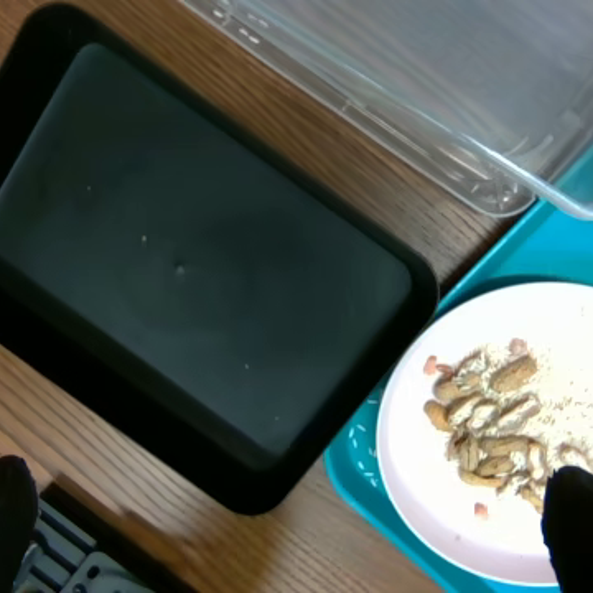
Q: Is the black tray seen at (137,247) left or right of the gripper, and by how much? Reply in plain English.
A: The lateral move that lines the hand up with the black tray seen at (137,247) is 9.7 cm left.
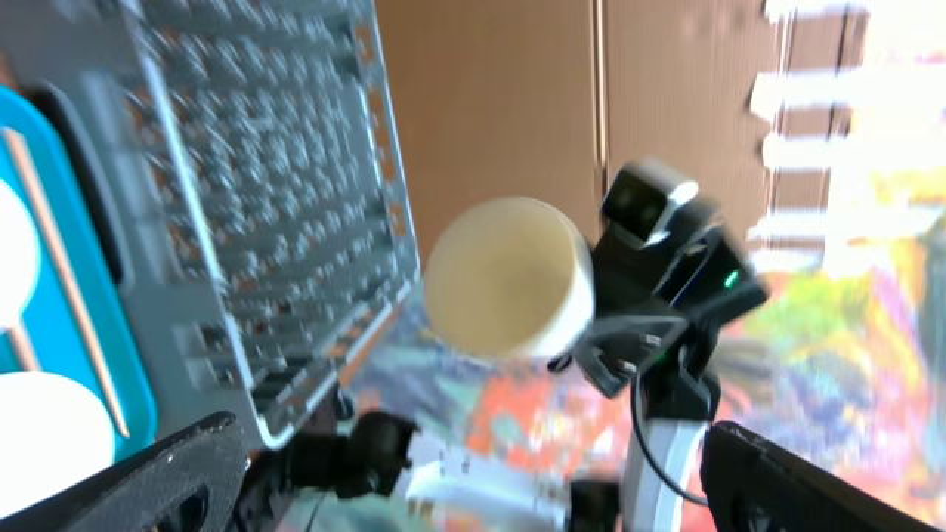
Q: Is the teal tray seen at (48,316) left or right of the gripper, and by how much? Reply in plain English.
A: The lateral move that lines the hand up with the teal tray seen at (48,316) is 30.0 cm left.
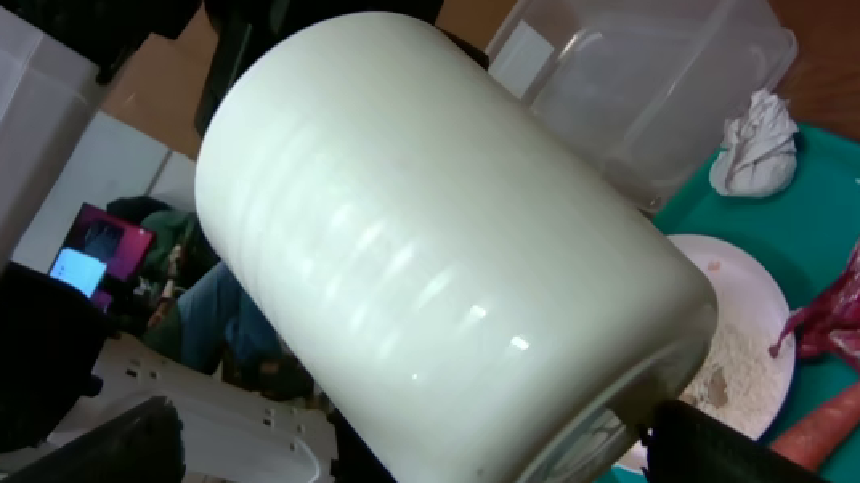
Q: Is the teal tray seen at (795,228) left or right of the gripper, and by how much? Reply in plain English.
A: The lateral move that lines the hand up with the teal tray seen at (795,228) is 27.2 cm right.
